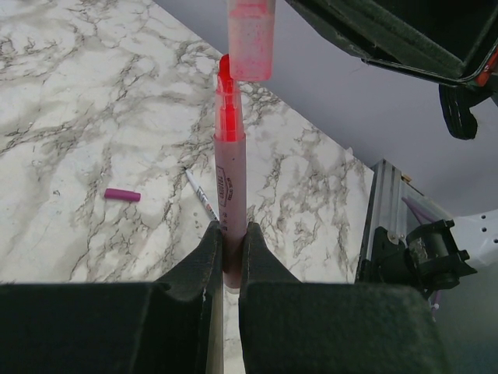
<question>Quick check: width of the pen at column 229, row 128? No need to be exact.</question>
<answer>I'd say 1cm.</answer>
<question>What distance separates the magenta cap at column 114, row 194 from the camera? No need to be exact.</question>
<answer>I'd estimate 37cm.</answer>
<question>So how far away from us is the pen at column 229, row 128 in this picture? No need to be exact.</question>
<answer>10cm or so.</answer>
